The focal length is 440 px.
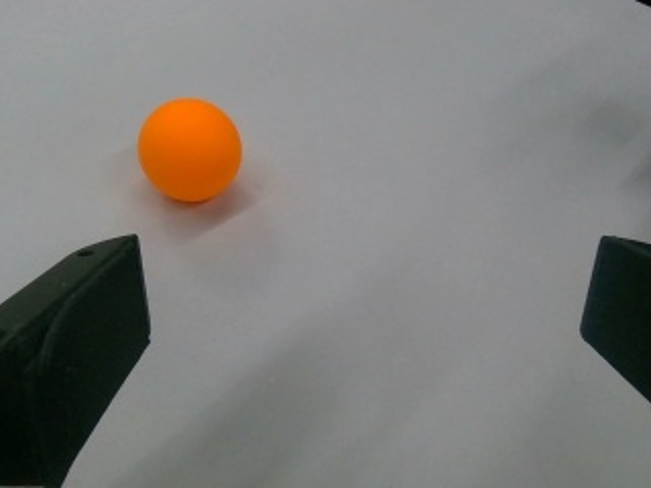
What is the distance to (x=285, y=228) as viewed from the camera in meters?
0.187

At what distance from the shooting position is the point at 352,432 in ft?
0.467

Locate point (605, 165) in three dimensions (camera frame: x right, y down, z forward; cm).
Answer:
(15.4, -4.3, 24.5)

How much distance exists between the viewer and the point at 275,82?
244 mm

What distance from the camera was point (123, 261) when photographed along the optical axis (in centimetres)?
8.1

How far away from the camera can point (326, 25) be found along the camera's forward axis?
0.289 m

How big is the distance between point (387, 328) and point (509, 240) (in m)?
0.077

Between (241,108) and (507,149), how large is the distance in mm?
144

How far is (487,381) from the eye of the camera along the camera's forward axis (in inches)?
6.27

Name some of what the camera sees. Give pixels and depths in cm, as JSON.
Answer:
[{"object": "ball", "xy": [190, 149], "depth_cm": 16.3}]

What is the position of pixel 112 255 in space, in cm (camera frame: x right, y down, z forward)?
(-3.9, 0.2, 8.0)

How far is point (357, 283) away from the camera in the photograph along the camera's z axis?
0.176m

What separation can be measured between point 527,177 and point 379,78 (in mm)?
102

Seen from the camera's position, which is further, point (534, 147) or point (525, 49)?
point (525, 49)

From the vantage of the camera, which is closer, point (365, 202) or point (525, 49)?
point (365, 202)

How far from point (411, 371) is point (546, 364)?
5.3 centimetres

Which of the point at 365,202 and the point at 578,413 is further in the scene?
the point at 365,202

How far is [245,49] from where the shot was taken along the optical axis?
25.9cm
